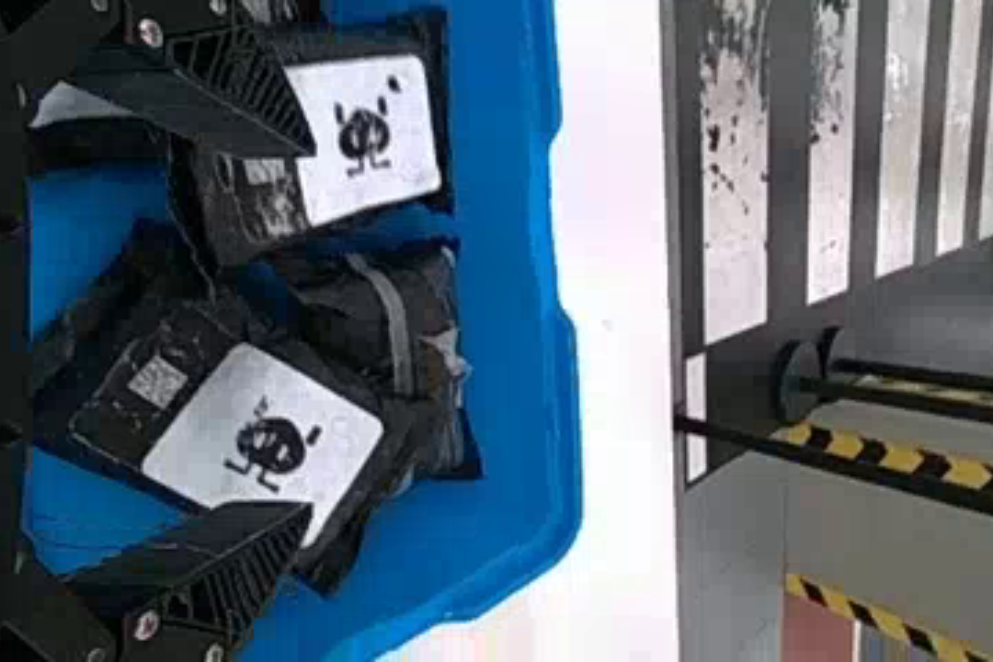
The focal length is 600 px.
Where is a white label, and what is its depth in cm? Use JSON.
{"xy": [268, 439], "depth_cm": 22.1}
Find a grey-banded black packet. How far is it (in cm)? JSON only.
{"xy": [376, 296], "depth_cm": 24.4}
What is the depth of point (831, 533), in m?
2.297
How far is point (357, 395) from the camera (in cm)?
23.7
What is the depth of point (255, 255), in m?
0.215
